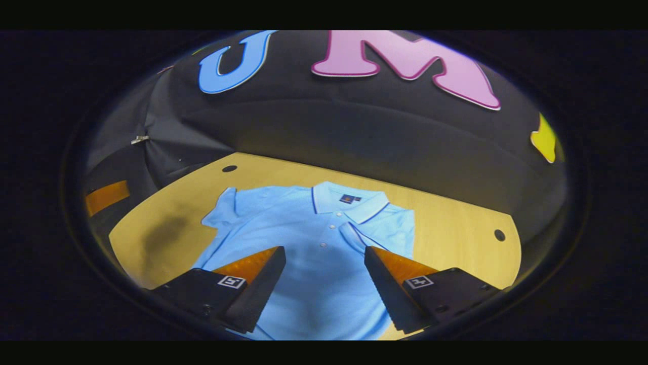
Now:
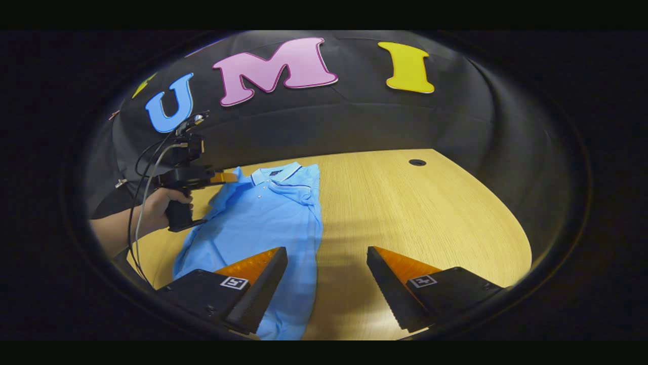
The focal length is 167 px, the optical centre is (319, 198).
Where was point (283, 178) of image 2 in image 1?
[361, 218]
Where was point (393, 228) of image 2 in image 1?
hidden
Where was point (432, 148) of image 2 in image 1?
[510, 215]
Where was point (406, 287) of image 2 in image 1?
on the gripper
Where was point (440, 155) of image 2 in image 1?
[515, 231]
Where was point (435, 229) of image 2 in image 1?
out of view
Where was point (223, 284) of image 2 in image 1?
on the gripper
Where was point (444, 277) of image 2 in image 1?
on the gripper
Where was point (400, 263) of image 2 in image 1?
on the gripper
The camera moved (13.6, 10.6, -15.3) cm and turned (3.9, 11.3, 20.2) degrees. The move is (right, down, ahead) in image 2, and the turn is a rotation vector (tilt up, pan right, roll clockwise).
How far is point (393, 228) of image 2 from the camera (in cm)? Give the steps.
In image 1: hidden, so can't triangulate
Depth by eye ≈ 23.9 cm
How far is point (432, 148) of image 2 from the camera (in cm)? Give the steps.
In image 1: (510, 215)
Lens distortion: too large to triangulate
Depth by eye ≈ 52.2 cm
